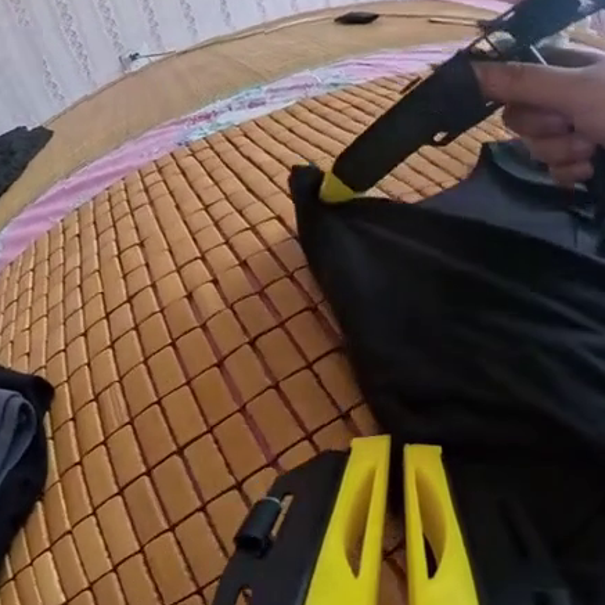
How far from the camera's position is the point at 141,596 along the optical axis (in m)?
0.195

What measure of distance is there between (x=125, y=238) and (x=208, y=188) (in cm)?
11.7

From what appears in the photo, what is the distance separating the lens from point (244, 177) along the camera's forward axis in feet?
1.662

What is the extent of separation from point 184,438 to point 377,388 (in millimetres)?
141

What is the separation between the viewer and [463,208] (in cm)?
36.8

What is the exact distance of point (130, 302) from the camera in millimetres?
392

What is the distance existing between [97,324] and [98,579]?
9.55 inches

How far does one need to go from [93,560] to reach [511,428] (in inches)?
11.59

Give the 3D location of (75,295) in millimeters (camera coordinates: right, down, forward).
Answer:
(-265, -25, 436)

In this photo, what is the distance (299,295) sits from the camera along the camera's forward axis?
33.0 centimetres

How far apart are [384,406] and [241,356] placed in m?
0.121

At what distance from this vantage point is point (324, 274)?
31.2 cm

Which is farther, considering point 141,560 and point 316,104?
point 316,104

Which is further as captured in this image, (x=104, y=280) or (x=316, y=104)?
(x=316, y=104)

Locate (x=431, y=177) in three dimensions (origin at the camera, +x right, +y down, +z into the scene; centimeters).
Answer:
(13.4, -14.6, 42.6)

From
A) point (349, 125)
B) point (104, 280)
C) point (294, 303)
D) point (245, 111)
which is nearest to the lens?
point (294, 303)

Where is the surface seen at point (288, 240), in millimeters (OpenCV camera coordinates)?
(-14, -60, 387)

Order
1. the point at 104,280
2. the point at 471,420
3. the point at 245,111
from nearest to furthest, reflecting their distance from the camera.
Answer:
1. the point at 471,420
2. the point at 104,280
3. the point at 245,111

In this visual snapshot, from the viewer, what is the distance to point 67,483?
26.7 centimetres

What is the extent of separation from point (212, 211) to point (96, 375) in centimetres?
22.3

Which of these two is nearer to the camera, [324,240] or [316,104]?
[324,240]

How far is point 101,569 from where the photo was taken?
0.213m

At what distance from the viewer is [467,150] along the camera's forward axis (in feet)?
1.516
